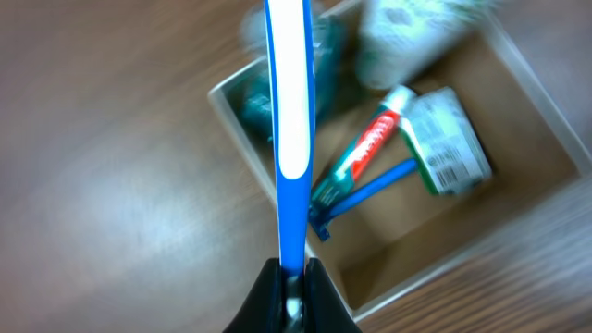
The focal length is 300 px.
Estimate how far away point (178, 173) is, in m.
0.316
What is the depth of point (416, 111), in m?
0.272
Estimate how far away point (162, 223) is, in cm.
31.4
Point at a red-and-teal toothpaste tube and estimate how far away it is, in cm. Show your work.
Location: (336, 186)
Opposite edges: (312, 227), (400, 86)
Span in the image = √((400 − 312)² + (227 − 86)²) = 166 px
Physical span ≈ 15.2 cm
Distance = focal length × physical span ÷ span in the image = 300 × 15.2 ÷ 166 = 27.5 cm
